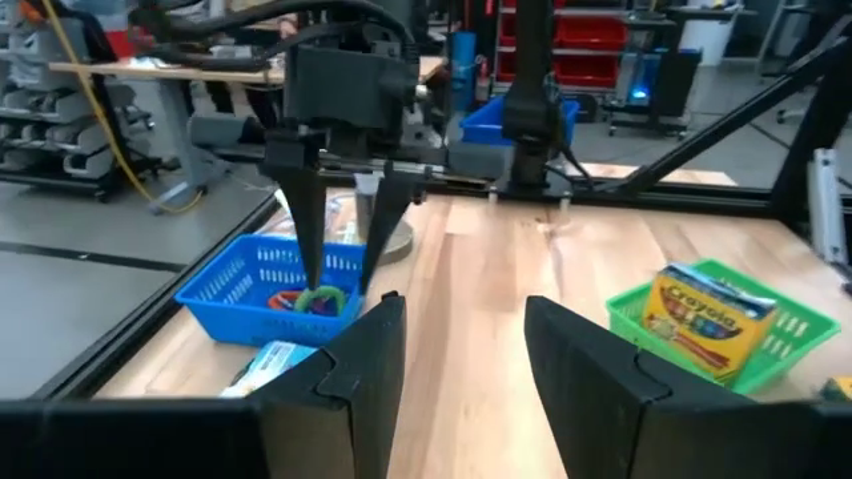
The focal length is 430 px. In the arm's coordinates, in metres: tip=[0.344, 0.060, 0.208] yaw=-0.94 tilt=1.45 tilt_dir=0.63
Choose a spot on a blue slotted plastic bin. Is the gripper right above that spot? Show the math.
Blue slotted plastic bin: at (260, 288)
Where the gripper would land: below the picture
Error right in the picture: about -0.199 m
Error up in the picture: about 0.302 m
Picture right, in the arm's axes = (cos(yaw), sin(yaw)) = (cos(-0.94), sin(-0.94)) = (0.590, -0.808)
Picture up, in the arm's axes = (-sin(yaw), cos(yaw)) = (0.808, 0.590)
Move = error right * picture right + error up * picture up = -0.199 * (0.590, -0.808) + 0.302 * (0.808, 0.590) = (0.127, 0.339) m
Goal = tip + move = (0.344, 0.060) + (0.127, 0.339) = (0.471, 0.399) m
Distance to move = sqrt(0.127^2 + 0.339^2) = 0.362 m
Lined up (within 0.02 m)? 0.362 >= 0.02, so no
